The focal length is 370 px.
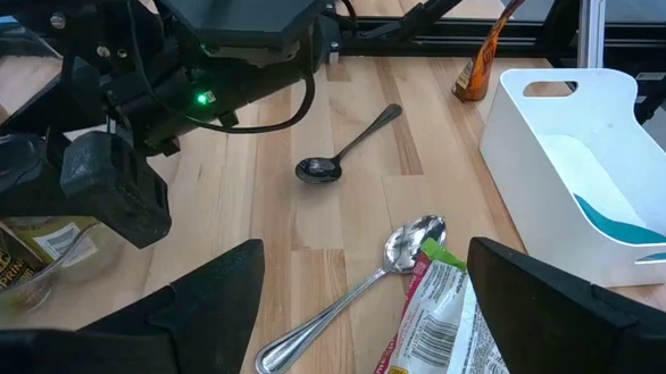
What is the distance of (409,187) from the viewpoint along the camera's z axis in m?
0.35

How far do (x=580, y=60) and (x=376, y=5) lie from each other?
30.0cm

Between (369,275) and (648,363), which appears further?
(369,275)

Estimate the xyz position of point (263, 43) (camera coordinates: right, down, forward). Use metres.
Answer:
(-0.028, -0.057, 0.148)

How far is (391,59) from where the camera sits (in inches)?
19.56

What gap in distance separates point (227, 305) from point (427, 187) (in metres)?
0.30

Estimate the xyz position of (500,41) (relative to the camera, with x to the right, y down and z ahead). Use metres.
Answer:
(0.235, -0.204, 0.512)

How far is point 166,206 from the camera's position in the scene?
0.631 ft

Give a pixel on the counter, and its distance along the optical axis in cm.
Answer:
(348, 108), 42.6 cm

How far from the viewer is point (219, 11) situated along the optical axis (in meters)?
0.14

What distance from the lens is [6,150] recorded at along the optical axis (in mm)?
213

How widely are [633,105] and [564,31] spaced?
0.19 meters

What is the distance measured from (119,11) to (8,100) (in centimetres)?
35.1

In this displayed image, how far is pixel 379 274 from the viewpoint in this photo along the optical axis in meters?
0.29

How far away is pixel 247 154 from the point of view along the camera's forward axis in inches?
14.68

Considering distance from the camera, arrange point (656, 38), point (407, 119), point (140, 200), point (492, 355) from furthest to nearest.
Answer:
point (656, 38) > point (407, 119) > point (492, 355) > point (140, 200)

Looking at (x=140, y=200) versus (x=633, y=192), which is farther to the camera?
(x=633, y=192)

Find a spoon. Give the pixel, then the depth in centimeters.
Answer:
[354,290], 27.7 centimeters

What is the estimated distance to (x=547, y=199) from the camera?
27.9 cm
